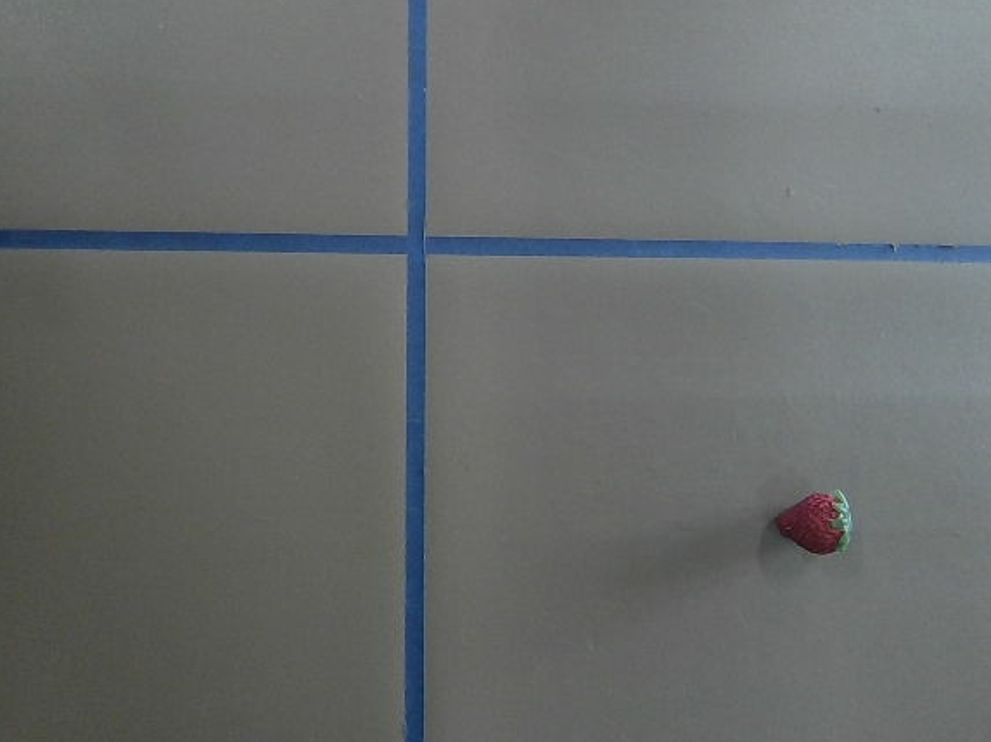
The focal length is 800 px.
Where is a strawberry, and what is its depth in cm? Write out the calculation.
Location: (818, 523)
Endpoints: (781, 530), (850, 518)
Apparent span = √((850 − 781)² + (530 − 518)²) = 70 px
True span ≈ 3.6 cm
Depth = focal length × true span / apparent span = 800 × 3.6 / 70 = 41.1 cm
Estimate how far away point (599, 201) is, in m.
0.440
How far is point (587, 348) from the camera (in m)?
0.435
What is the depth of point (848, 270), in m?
0.450
